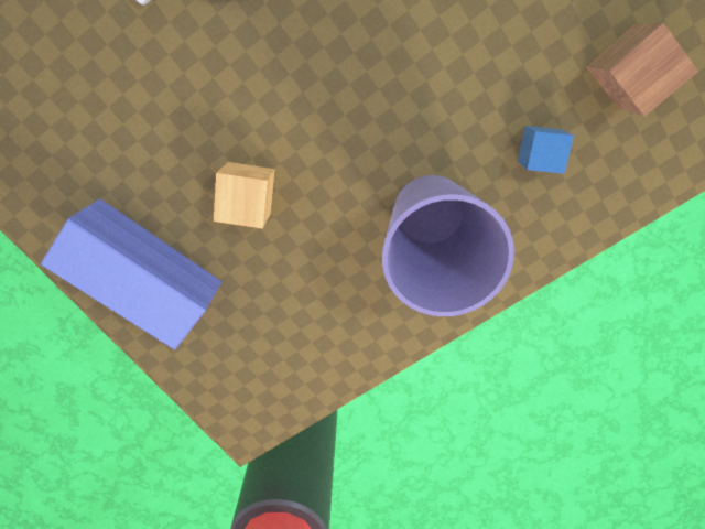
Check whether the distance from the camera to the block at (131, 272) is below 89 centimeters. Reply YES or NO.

YES

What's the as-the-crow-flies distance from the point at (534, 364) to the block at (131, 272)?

106.8 centimeters

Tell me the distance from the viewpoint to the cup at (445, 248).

39.9 centimeters

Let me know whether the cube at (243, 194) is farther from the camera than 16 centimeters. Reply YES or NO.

YES

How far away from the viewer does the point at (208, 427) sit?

48.4 centimeters

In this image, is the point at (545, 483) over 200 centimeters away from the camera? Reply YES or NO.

NO

